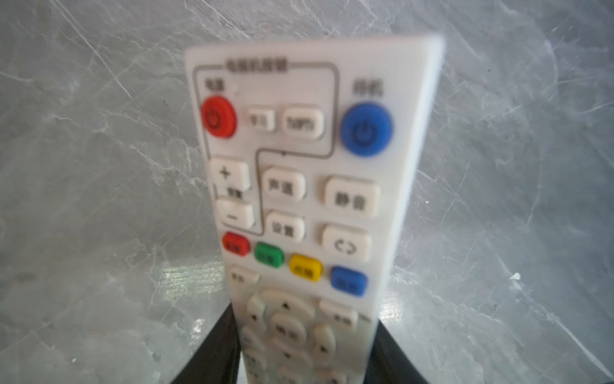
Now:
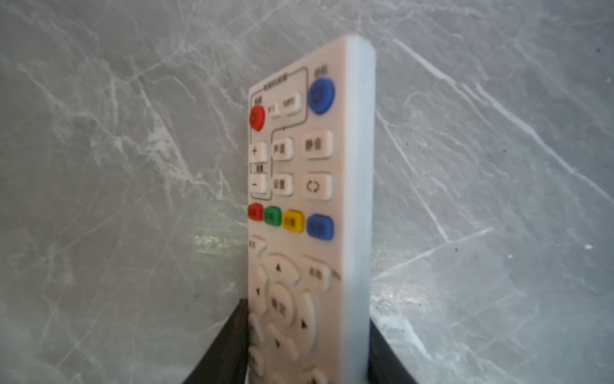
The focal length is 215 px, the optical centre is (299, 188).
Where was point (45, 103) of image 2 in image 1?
[147, 164]
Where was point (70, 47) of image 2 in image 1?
[161, 133]
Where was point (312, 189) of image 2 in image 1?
moved
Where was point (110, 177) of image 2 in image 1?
[189, 201]
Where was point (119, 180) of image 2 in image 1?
[194, 201]
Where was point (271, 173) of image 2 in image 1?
moved
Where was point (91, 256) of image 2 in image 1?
[179, 248]
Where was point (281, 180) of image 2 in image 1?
moved
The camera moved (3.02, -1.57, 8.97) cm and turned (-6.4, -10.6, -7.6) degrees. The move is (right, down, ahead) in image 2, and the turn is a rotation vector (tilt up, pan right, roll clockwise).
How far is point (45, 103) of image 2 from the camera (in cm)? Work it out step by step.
Match in image 1: (147, 164)
Lens distortion: small
Corrected for the turn = (147, 164) rotated by (6.4, 10.6, 7.6) degrees = (203, 127)
Disparity in x = 203 − 45 = 158 px
Pixels from centre = 203 − 299 = -96 px
Depth = (focal length × move right − pixels from centre × move ahead) ÷ disparity = (215 × 3.02 − (-96) × 8.97) ÷ 158 = (649.3 − (-861.12)) ÷ 158 = 1510.42 ÷ 158 = 9.6 cm
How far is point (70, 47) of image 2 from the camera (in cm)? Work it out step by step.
Match in image 1: (161, 133)
Lens distortion: small, but non-square pixels can throw off triangulation
Estimated depth ≈ 9.4 cm
